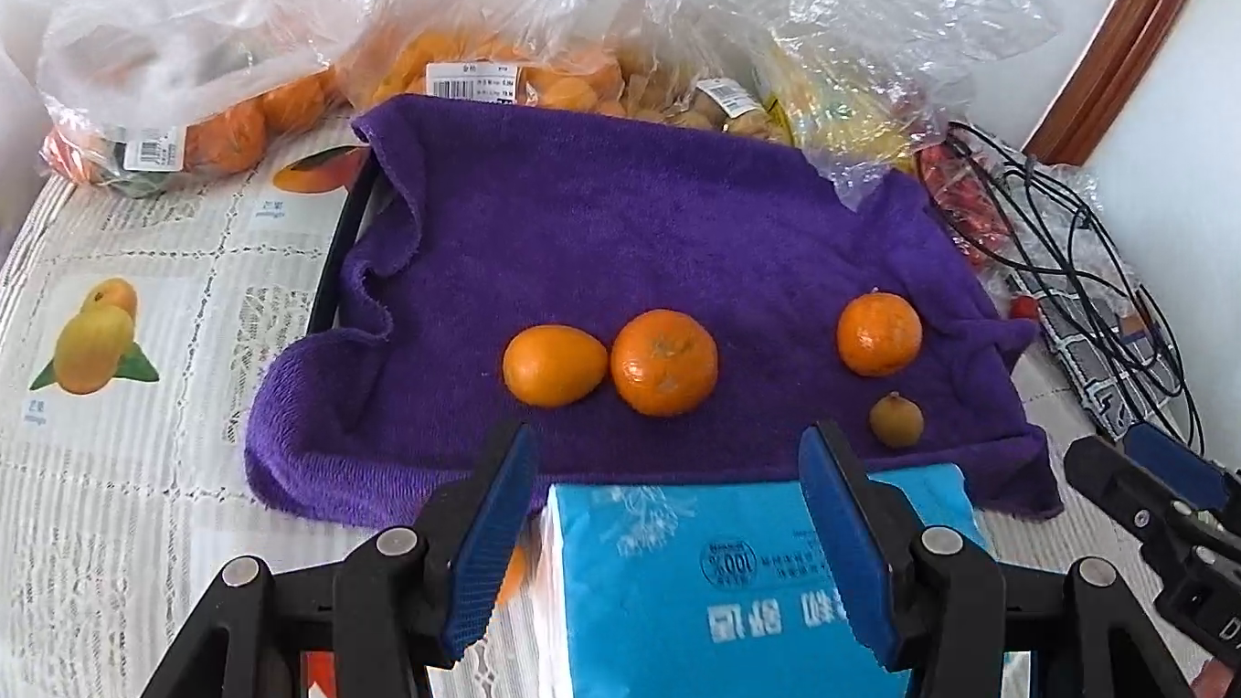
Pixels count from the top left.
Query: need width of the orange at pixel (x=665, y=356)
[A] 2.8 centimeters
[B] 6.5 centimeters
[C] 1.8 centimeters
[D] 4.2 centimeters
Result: [D] 4.2 centimeters
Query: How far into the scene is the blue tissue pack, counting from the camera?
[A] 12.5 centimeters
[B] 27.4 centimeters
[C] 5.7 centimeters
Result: [A] 12.5 centimeters
